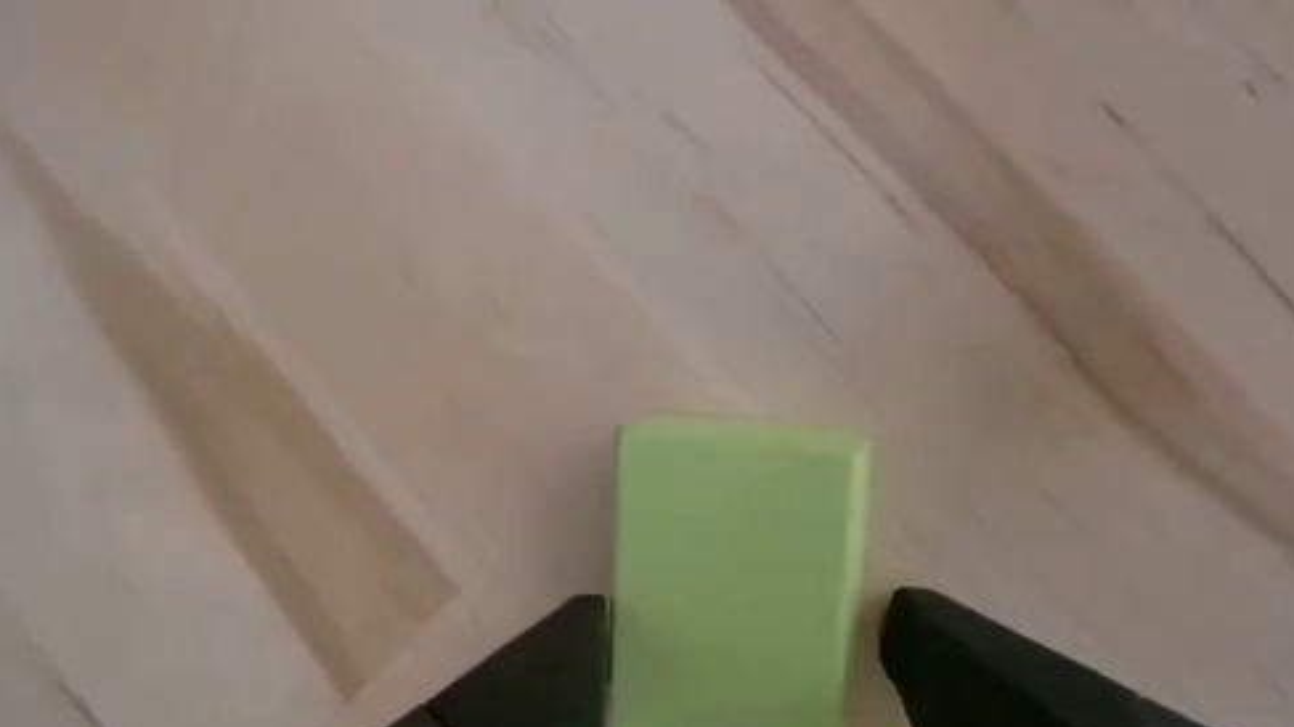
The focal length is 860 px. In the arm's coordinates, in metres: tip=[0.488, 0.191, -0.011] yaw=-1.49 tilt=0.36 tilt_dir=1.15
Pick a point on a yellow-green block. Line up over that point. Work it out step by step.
Yellow-green block: pixel (727, 651)
Going straight down, the gripper lands at: (772, 626)
Gap right in the image: about -0.002 m
Gap up in the image: about 0.002 m
Image right, in the arm's axes = (cos(yaw), sin(yaw)) = (cos(-1.49), sin(-1.49)) = (0.081, -0.997)
Image up, in the arm's axes = (-sin(yaw), cos(yaw)) = (0.997, 0.081)
Move = gap right * image right + gap up * image up = -0.002 * (0.081, -0.997) + 0.002 * (0.997, 0.081) = (0.002, 0.002) m
New position = tip + move = (0.488, 0.191) + (0.002, 0.002) = (0.490, 0.193) m
Length of the move = sqrt(0.002^2 + 0.002^2) = 0.003 m
Lined up before the move (within 0.02 m)? 0.003 < 0.02, so yes
